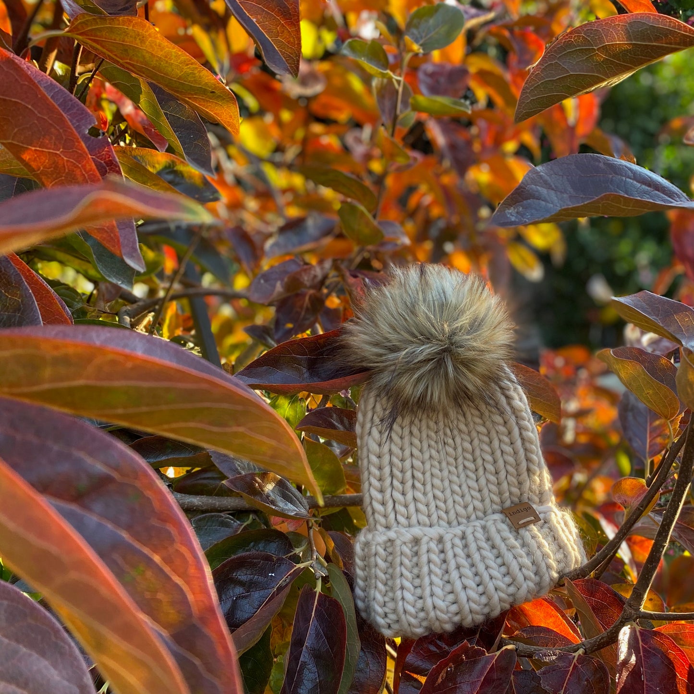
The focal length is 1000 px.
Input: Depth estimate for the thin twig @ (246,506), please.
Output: 969 mm
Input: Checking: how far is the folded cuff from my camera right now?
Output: 837 mm
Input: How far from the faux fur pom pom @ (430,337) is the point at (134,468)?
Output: 325 mm
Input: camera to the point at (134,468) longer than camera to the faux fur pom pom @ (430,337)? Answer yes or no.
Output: No
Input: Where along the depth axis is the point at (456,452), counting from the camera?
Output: 867 mm
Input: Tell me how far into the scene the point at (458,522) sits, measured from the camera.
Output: 861 mm
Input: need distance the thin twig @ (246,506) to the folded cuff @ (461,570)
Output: 236 mm
